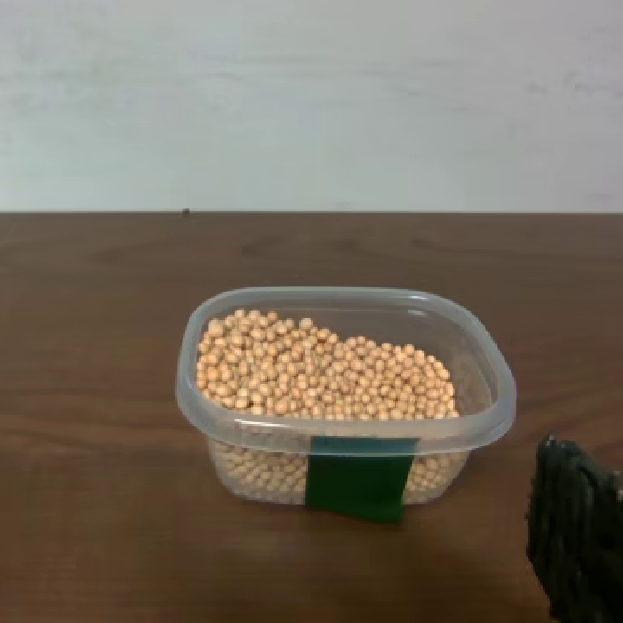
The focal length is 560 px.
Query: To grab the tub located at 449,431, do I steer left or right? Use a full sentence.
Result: Measured against the claw, the tub located at 449,431 lies right.
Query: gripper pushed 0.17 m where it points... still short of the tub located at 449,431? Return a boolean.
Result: False
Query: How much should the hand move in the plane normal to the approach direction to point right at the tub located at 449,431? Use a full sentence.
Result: To center the tub located at 449,431 on the tool axis, the gripper moves 0.089 m to the right and 0.075 m down.
